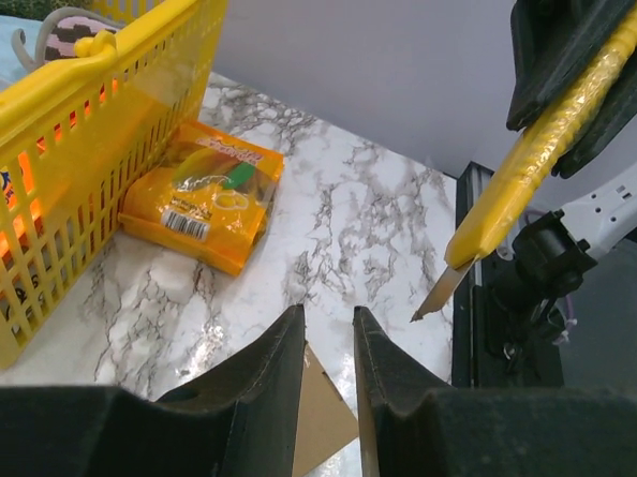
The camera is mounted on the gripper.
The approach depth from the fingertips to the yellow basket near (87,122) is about 168 mm.
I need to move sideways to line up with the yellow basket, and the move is 166 mm left.
